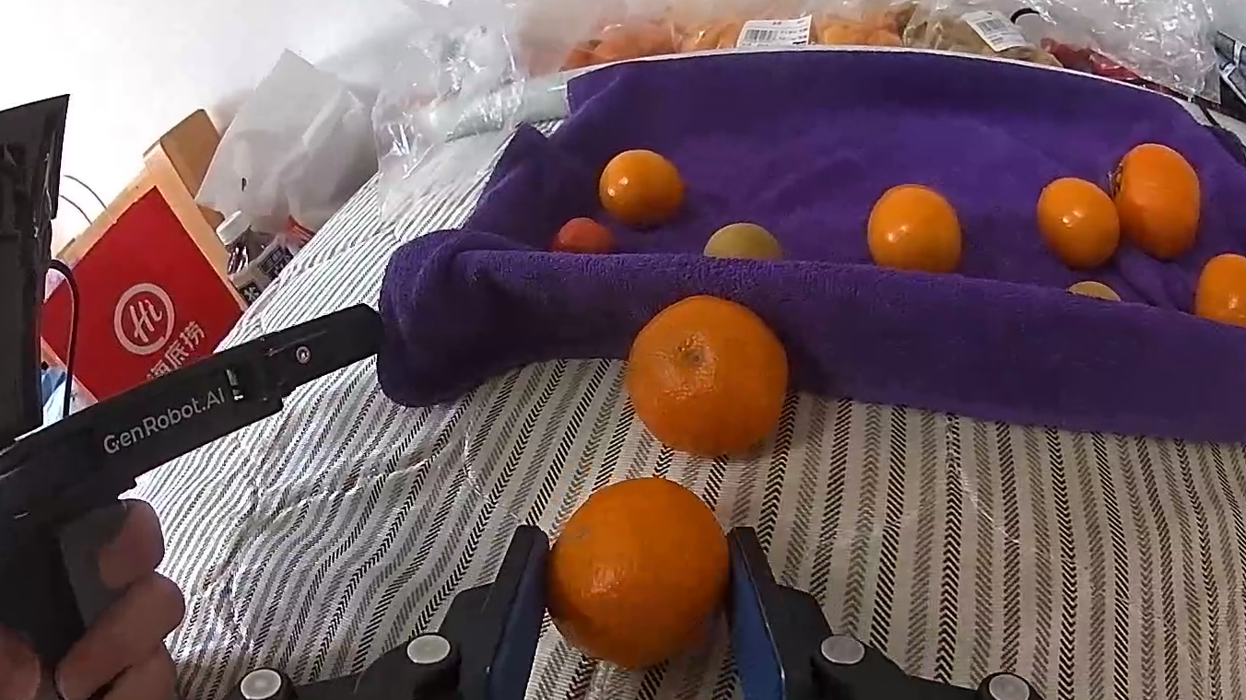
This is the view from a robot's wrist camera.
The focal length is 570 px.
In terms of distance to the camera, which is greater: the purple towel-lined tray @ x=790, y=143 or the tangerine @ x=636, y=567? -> purple towel-lined tray
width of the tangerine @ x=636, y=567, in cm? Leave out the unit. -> 3.5
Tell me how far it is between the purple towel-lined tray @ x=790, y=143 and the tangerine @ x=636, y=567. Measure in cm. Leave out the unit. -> 22.7
